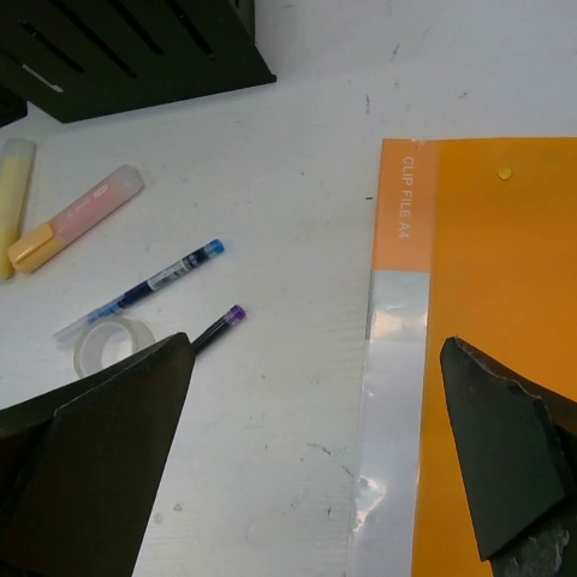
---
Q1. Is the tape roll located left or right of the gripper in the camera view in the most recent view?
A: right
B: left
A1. B

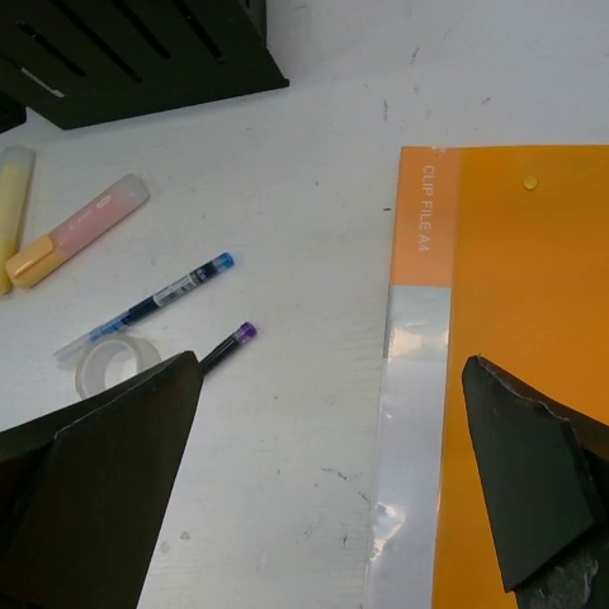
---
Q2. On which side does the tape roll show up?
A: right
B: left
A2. B

